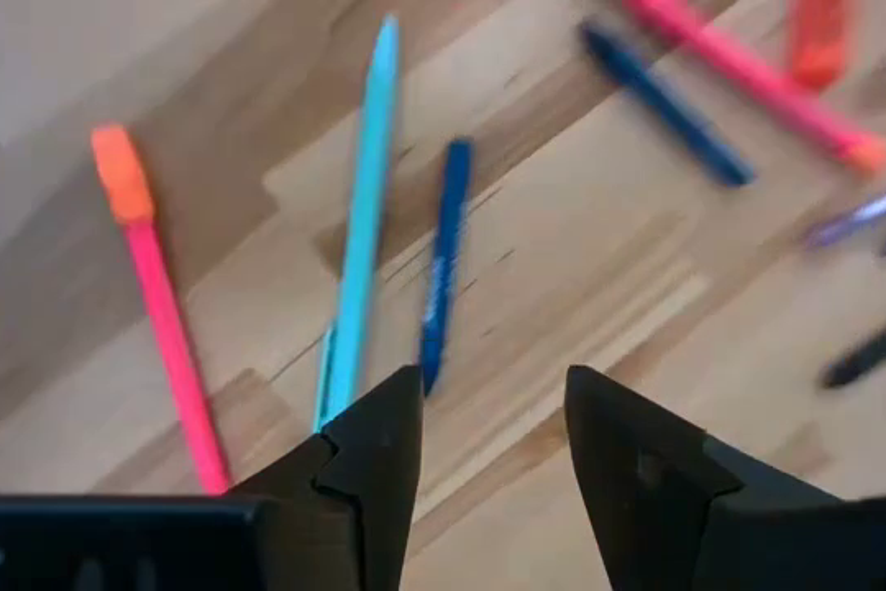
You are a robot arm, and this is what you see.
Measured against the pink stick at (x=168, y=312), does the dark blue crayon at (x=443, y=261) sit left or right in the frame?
right
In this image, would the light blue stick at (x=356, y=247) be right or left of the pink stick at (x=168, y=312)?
right
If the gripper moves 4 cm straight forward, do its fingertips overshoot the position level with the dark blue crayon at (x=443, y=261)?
no
